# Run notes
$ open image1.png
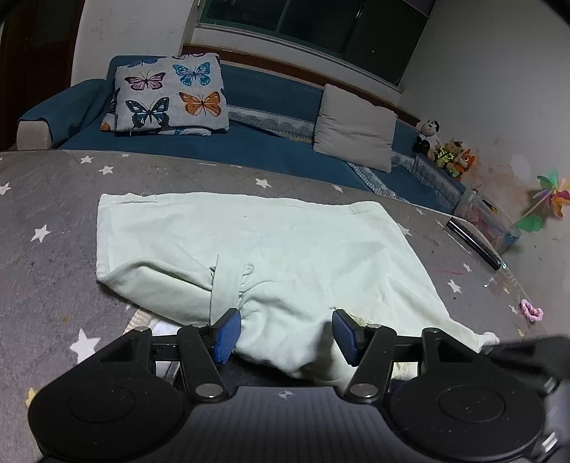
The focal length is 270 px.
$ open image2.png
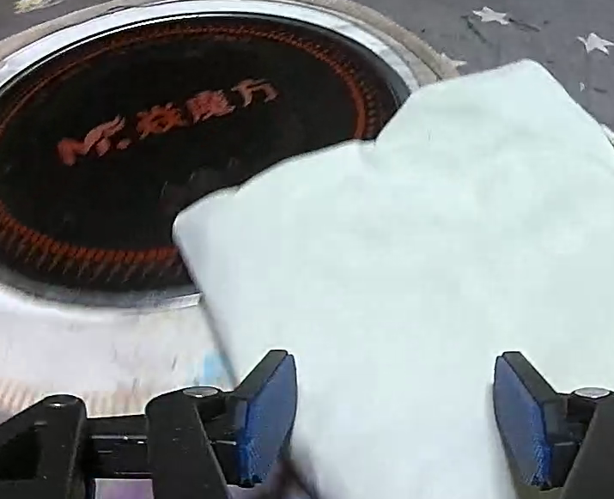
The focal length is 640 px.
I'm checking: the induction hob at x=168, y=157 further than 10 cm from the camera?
Yes.
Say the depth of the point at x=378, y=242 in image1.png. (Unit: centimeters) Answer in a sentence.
The point at x=378, y=242 in image1.png appears at a camera distance of 32.9 cm.
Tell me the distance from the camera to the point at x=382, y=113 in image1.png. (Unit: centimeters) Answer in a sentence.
Measured from the camera, the point at x=382, y=113 in image1.png is 156.7 cm away.
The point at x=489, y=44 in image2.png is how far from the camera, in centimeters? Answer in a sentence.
The image puts the point at x=489, y=44 in image2.png at a depth of 34.6 cm.
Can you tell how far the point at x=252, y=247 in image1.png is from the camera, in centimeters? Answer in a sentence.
From where the picture was taken, the point at x=252, y=247 in image1.png is about 25.6 cm away.
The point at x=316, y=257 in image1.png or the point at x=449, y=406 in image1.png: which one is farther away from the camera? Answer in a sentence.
Comparing the point at x=316, y=257 in image1.png with the point at x=449, y=406 in image1.png, the object at greater depth is the point at x=316, y=257 in image1.png.
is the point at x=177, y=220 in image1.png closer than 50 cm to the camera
Yes.
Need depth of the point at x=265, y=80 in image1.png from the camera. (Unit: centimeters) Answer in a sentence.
The distance between the lens and the point at x=265, y=80 in image1.png is 137.6 cm.
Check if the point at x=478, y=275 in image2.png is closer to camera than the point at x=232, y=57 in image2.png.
Yes.
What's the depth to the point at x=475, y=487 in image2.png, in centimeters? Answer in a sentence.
The distance between the lens and the point at x=475, y=487 in image2.png is 14.3 cm.
